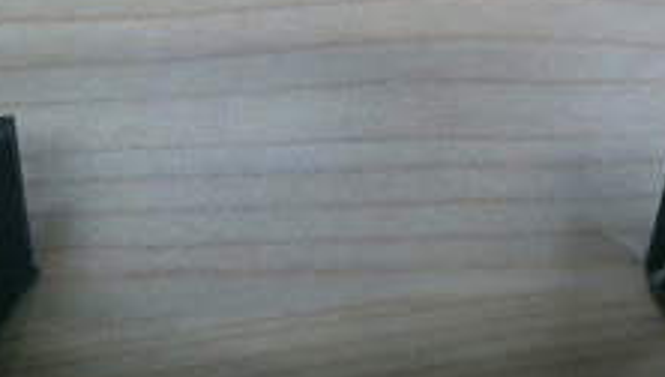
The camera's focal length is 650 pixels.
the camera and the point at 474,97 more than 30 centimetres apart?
No
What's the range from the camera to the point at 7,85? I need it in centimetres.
Around 10.9 centimetres.
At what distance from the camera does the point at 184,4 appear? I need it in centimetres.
Roughly 11.7 centimetres from the viewpoint.
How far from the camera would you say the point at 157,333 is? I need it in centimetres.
About 9.9 centimetres from the camera.
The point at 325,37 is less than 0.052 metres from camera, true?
No
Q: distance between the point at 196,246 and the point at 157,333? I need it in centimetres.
It comes to 1.4 centimetres.
